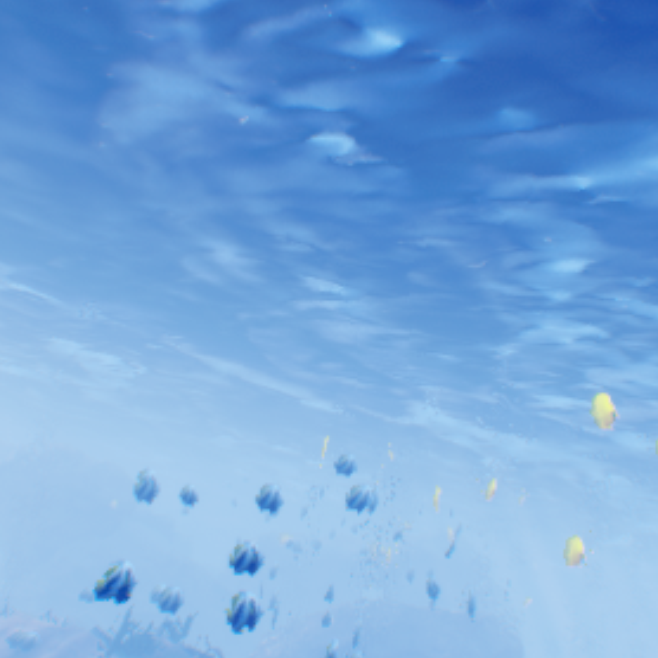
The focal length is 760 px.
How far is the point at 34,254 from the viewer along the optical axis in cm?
2155

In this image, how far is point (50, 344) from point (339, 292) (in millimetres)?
17029

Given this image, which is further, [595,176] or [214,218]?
[214,218]

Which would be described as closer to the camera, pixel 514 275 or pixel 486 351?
pixel 514 275

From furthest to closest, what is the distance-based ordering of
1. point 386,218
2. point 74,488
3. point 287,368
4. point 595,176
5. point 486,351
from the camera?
point 74,488
point 287,368
point 486,351
point 386,218
point 595,176

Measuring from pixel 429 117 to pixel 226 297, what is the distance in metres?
11.1

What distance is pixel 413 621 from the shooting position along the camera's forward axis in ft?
99.9

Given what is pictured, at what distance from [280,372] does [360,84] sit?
1804 cm

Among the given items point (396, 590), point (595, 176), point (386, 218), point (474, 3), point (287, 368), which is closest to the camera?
point (474, 3)

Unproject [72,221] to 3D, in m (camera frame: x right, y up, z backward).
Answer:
(-6.34, 2.68, -18.69)

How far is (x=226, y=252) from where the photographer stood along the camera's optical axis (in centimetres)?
1855

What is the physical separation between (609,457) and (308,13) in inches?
999

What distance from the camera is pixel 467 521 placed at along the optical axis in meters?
60.4

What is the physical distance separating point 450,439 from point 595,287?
1790cm

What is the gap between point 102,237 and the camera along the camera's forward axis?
19.3 meters

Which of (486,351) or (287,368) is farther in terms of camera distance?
(287,368)

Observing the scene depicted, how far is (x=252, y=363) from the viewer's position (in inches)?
1102

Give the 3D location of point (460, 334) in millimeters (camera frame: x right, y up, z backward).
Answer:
(3591, -137, -20706)

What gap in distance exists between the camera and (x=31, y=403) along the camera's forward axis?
4808 centimetres

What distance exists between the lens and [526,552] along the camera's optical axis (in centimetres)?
7422

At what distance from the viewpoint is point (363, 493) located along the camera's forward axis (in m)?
12.6

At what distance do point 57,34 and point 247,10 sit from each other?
338cm

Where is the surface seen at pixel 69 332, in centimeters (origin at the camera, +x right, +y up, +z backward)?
(-995, -10, -2915)
